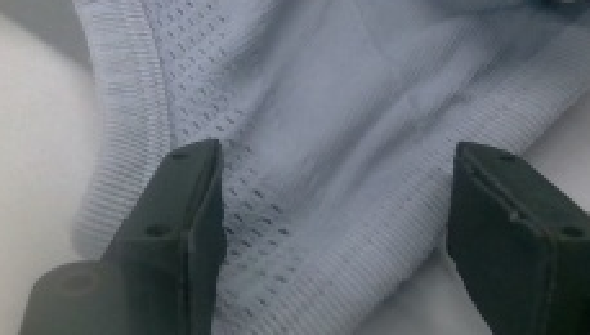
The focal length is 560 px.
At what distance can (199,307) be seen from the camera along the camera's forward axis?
2.92 inches

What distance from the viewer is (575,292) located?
6.9 cm

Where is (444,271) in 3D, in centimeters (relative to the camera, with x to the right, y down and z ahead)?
(2.7, 1.9, 10.1)

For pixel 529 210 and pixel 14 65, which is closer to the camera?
pixel 529 210

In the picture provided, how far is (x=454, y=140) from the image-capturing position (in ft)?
0.35

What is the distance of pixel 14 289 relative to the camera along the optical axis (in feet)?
0.39

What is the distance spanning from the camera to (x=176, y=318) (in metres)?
0.07

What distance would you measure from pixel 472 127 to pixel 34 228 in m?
0.10

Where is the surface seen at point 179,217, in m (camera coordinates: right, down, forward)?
(-0.015, 0.006, 0.073)

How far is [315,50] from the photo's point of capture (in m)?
0.13

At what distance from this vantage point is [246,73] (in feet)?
0.40

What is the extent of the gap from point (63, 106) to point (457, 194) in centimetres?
10.1

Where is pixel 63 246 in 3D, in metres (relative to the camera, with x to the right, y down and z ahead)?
(-0.049, 0.016, 0.117)

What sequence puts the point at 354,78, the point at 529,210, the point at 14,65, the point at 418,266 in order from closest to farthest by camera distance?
the point at 529,210 → the point at 418,266 → the point at 354,78 → the point at 14,65

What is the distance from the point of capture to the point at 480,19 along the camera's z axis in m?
0.13

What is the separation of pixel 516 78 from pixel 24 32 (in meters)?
0.13

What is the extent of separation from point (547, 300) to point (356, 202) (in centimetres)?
3.9

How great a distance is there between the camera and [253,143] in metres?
0.11

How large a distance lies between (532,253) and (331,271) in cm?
3.4

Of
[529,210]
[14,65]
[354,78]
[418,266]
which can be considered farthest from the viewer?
[14,65]

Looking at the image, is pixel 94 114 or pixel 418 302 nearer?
pixel 418 302

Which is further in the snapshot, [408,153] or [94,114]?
[94,114]

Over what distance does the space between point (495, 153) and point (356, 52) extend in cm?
4.9
